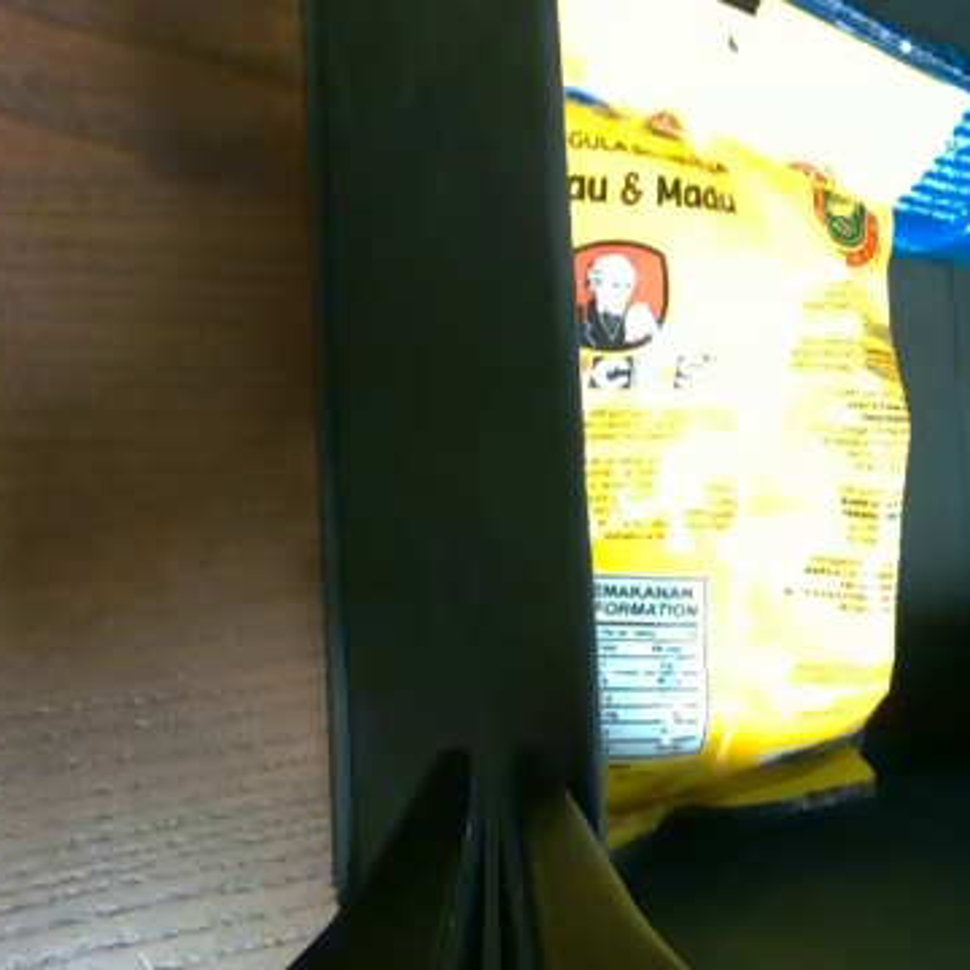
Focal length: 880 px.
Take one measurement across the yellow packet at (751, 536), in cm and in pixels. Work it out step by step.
Actual size: about 13.2 cm
Opposite edges: (726, 145), (768, 801)
Size in the image = sqrt((768 - 726)^2 + (801 - 145)^2) = 657 px
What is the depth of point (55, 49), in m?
0.146
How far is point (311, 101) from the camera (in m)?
0.164
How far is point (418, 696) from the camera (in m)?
0.124
